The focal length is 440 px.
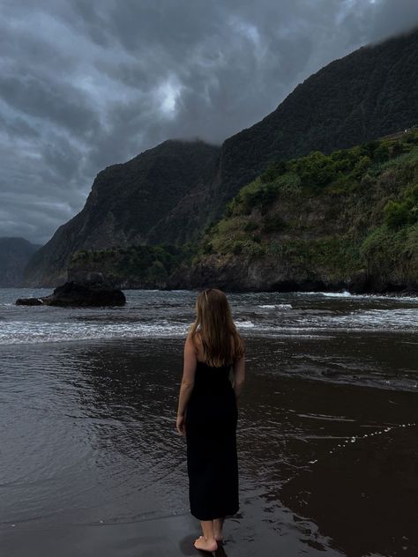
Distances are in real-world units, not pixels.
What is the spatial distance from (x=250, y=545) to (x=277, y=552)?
221 millimetres

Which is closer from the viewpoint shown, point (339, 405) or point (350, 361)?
point (339, 405)

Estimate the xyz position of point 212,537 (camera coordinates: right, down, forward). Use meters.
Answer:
(0.03, 1.97, 3.33)

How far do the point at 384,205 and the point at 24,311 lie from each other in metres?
60.6

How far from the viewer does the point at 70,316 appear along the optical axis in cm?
2675

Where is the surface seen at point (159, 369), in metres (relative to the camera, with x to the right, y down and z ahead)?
(-1.18, 2.15, 10.30)

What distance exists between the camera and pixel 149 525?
3551mm

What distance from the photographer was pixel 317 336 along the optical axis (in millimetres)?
16156

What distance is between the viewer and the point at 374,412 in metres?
6.66

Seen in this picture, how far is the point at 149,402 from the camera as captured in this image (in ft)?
24.6

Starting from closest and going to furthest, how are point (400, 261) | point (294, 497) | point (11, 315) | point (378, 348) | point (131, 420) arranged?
point (294, 497) < point (131, 420) < point (378, 348) < point (11, 315) < point (400, 261)

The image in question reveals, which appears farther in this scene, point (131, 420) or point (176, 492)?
point (131, 420)

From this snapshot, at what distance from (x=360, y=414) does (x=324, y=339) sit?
879 cm

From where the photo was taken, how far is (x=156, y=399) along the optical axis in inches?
302

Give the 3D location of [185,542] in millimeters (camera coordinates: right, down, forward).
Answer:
(-181, 2041, 3377)

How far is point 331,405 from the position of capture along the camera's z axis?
23.4 feet

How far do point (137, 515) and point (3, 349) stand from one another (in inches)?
433

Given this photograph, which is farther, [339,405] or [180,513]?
[339,405]

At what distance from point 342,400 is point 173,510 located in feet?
14.5

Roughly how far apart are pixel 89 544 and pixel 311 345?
1147 centimetres

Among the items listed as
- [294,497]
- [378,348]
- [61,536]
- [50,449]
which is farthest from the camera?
[378,348]

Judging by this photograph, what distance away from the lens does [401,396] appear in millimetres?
7648

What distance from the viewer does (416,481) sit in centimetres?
424
